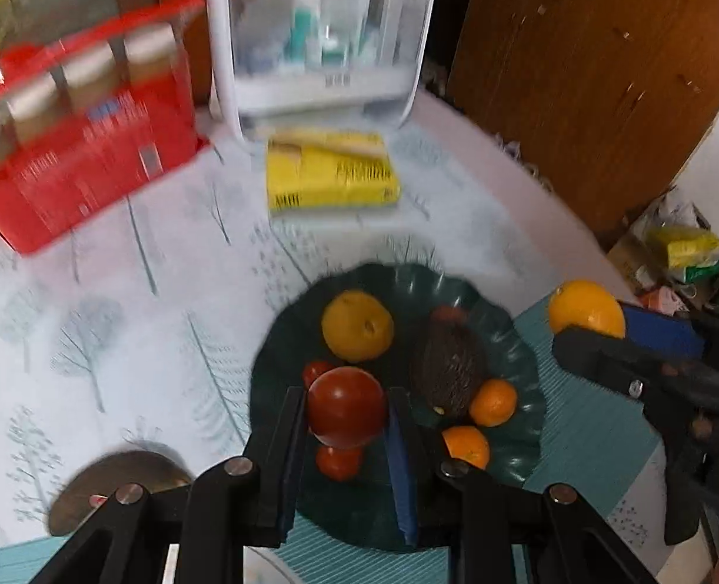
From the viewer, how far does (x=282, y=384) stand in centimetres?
26.1

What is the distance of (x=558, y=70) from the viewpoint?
1283 millimetres

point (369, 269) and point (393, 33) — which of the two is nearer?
point (369, 269)

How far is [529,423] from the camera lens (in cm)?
26.1

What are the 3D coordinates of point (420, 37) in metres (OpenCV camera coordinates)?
(0.080, -0.316, 0.364)

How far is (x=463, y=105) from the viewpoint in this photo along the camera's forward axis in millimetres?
1915

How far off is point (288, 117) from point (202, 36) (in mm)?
201

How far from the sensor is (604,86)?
1.12m

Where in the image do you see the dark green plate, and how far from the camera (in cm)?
(524, 356), 28.8 cm

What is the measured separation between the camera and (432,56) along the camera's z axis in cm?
231.6

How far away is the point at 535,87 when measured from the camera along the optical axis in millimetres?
1441

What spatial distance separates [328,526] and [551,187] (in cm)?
189.4

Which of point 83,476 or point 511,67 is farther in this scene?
point 511,67

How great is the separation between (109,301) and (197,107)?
35.8 centimetres

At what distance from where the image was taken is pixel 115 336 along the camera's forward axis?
0.28 metres

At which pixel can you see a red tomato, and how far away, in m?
[345,407], 0.102 m

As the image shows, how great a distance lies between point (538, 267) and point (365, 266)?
212 mm

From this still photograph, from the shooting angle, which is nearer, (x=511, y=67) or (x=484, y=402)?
(x=484, y=402)

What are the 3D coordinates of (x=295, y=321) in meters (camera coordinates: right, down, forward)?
(-0.051, 0.023, 0.284)
